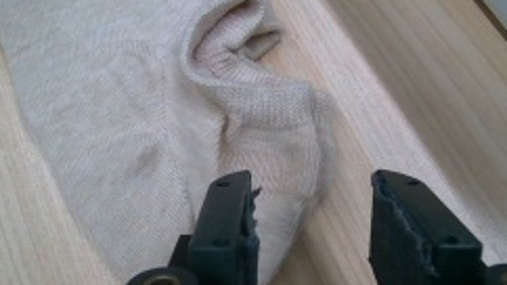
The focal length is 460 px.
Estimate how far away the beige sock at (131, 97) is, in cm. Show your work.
Real size: about 8.9 cm
Edge pixels: (39, 146), (275, 23)
Size in the image = sqrt((275 - 39)^2 + (146 - 23)^2) = 266 px
Depth = focal length * real size / size in the image = 460 * 8.9 / 266 = 15.4 cm
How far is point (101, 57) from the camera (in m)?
0.156
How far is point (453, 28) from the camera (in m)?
0.155
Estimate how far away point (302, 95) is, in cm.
14.1
